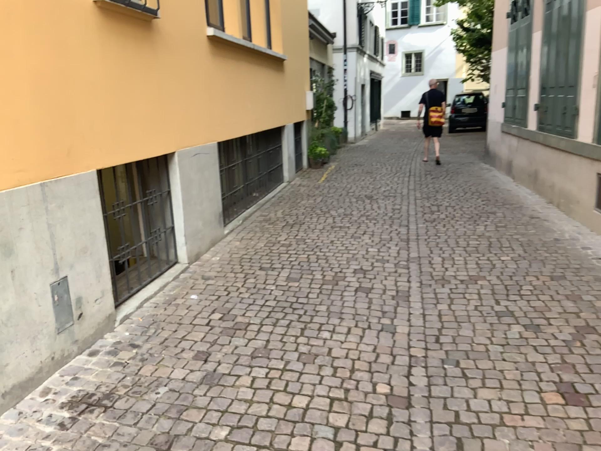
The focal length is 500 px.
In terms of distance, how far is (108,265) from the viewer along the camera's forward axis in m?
3.27

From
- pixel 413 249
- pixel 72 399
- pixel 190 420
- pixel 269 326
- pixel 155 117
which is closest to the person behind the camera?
pixel 190 420

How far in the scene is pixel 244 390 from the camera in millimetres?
2607

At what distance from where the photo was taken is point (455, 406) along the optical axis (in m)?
2.45

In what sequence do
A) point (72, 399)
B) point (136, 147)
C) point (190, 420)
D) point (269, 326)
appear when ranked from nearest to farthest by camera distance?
1. point (190, 420)
2. point (72, 399)
3. point (269, 326)
4. point (136, 147)

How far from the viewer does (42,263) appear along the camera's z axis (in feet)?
8.68

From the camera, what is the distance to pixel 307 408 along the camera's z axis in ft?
8.02

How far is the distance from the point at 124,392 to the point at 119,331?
72cm

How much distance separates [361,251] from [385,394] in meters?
2.39

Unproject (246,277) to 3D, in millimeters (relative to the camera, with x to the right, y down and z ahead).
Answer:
(-408, 429, 4199)

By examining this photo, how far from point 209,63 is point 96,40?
75.1 inches

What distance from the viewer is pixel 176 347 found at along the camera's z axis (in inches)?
120

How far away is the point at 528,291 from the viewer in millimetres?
3730

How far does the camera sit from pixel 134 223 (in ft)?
12.3

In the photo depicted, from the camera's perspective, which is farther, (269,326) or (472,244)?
(472,244)

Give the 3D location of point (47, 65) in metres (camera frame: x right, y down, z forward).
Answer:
(-1.31, -0.84, 2.66)

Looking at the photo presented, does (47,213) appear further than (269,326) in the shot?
No

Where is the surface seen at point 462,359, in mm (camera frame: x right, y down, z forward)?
(949, 759, 2859)

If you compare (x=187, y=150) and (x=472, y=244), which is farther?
(x=472, y=244)

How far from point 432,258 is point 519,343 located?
1.64m

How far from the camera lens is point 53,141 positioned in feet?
8.89

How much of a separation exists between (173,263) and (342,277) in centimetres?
150

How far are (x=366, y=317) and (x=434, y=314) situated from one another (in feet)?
1.53
